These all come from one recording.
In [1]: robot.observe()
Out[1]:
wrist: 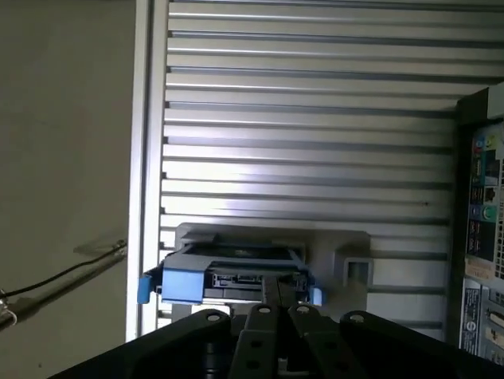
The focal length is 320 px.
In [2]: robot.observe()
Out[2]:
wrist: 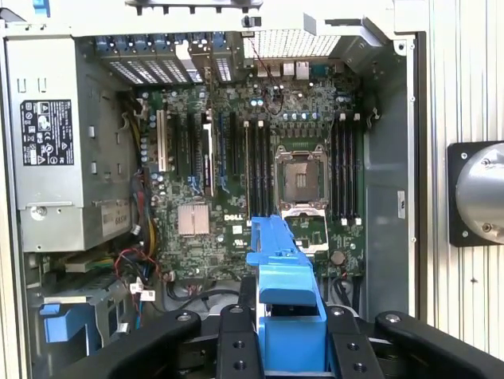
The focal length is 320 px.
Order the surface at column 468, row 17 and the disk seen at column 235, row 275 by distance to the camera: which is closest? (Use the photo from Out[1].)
The disk seen at column 235, row 275
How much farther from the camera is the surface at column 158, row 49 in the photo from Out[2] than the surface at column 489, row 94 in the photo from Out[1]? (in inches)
2.1 in
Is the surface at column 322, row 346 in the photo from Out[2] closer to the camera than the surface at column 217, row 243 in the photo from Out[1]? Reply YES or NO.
YES
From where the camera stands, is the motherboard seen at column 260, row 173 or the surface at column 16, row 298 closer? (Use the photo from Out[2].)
The surface at column 16, row 298
